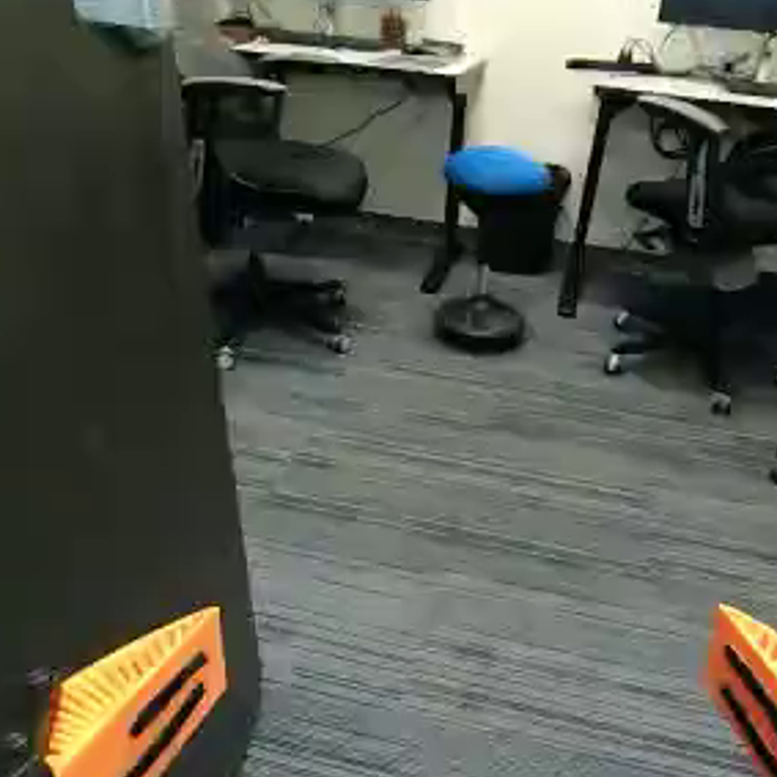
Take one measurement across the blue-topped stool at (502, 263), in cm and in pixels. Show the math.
Real span: about 60.2 cm
Opposite edges: (498, 349), (509, 148)
Span in pixels = sqrt((509 - 498)^2 + (349 - 148)^2) = 201 px
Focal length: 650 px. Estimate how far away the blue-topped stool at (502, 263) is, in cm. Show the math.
Distance from the camera = focal length * real span / span in pixels = 650 * 60.2 / 201 = 194.7 cm
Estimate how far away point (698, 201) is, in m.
1.799
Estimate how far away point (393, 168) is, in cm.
291.5
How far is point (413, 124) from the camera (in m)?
2.787
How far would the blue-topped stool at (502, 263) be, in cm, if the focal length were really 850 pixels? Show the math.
Distance from the camera = focal length * real span / span in pixels = 850 * 60.2 / 201 = 254.6 cm
